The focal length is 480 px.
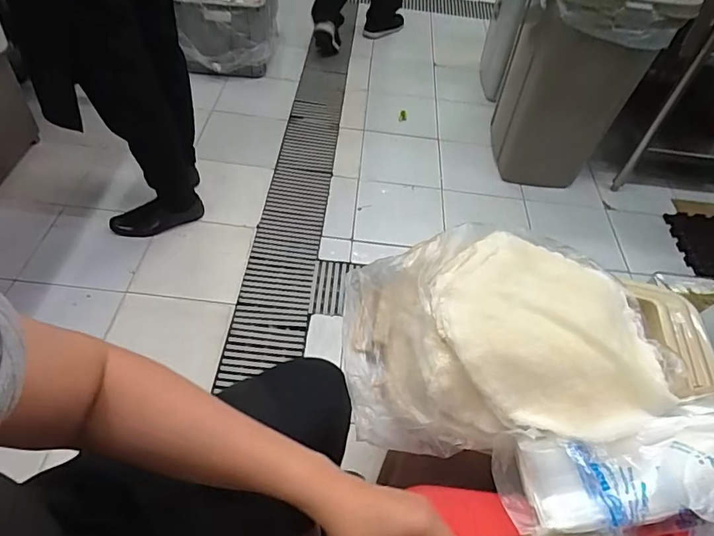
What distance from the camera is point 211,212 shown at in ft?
5.205

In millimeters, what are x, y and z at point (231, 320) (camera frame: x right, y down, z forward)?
(-352, 147, 1350)

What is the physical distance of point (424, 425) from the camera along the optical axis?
54.3cm

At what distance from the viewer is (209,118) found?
205.2 cm

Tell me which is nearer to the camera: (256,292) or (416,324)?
(416,324)

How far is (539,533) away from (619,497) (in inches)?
3.72

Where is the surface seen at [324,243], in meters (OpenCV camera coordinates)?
(-0.103, -0.080, 1.546)

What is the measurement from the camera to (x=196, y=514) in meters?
0.461

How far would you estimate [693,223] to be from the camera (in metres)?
1.745

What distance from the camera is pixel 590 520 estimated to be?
504 mm

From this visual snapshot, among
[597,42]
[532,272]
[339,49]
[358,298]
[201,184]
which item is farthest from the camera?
[339,49]

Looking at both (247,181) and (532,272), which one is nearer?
(532,272)

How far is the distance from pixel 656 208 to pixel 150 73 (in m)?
1.760

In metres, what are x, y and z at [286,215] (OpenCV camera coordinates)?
(-0.239, -0.179, 1.634)

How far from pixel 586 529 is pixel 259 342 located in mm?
975

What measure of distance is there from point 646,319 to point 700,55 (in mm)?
1198

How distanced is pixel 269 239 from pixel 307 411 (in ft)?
3.204

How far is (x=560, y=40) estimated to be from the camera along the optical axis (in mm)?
1456

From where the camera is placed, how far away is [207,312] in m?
1.351

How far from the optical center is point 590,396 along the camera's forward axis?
54.6 centimetres

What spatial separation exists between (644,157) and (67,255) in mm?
2017

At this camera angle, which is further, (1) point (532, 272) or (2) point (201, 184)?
(2) point (201, 184)

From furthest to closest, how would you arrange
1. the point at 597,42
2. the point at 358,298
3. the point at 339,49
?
the point at 339,49, the point at 597,42, the point at 358,298
